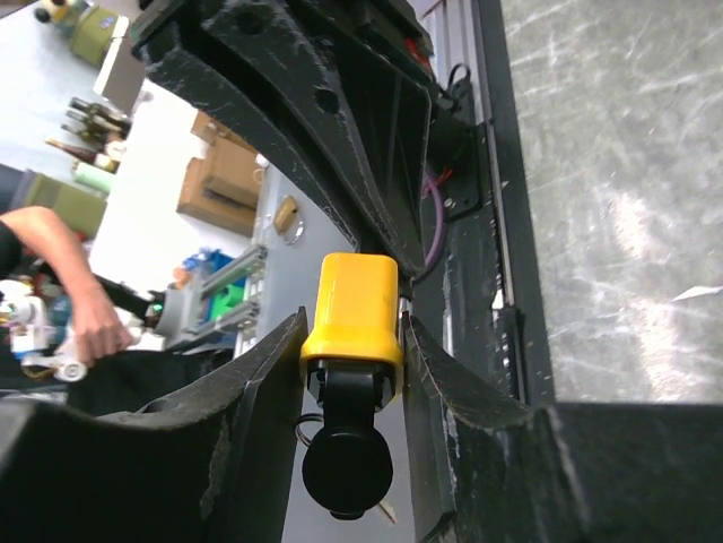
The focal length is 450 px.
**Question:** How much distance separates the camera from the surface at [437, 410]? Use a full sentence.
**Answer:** The surface at [437, 410] is at a depth of 7.3 cm.

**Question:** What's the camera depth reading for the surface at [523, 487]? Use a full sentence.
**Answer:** Measured from the camera, the surface at [523, 487] is 3.9 cm away.

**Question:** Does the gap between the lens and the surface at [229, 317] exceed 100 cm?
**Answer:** No.

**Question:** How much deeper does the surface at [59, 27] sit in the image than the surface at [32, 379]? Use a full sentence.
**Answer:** How much farther the surface at [59, 27] is than the surface at [32, 379] from the camera: 154.4 cm.

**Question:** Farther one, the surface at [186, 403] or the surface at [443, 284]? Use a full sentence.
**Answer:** Looking at the surface at [186, 403] and the surface at [443, 284], the one further back is the surface at [443, 284].

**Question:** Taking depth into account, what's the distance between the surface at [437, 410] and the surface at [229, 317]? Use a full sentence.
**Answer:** The vector from the surface at [437, 410] to the surface at [229, 317] has a length of 83.8 cm.

